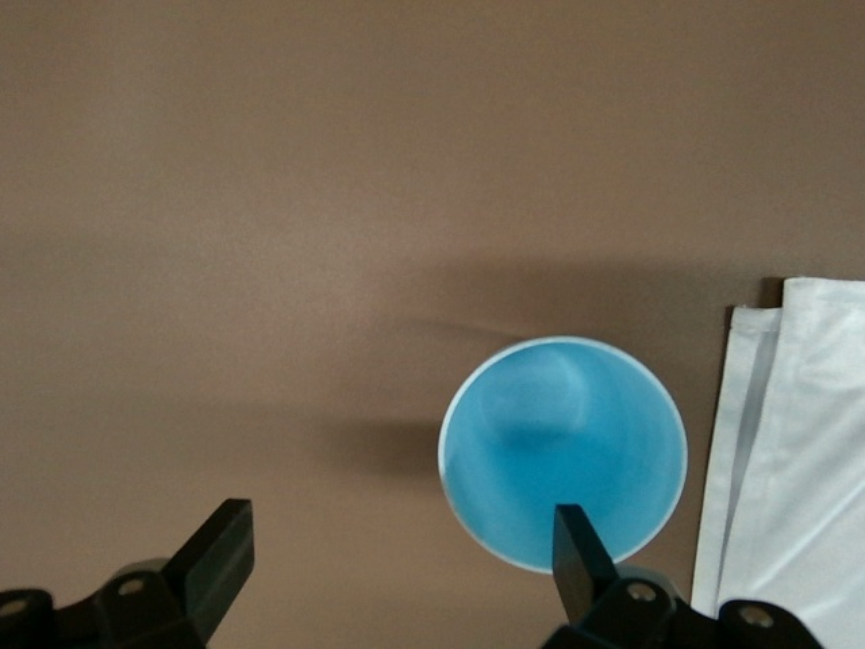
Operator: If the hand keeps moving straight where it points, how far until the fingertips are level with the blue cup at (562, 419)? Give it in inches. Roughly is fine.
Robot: 3
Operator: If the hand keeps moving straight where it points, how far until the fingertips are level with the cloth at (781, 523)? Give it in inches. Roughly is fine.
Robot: 3
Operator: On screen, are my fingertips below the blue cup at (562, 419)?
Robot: yes
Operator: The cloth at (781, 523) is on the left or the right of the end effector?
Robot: right
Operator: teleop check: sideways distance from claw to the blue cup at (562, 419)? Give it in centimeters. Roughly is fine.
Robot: 7 right
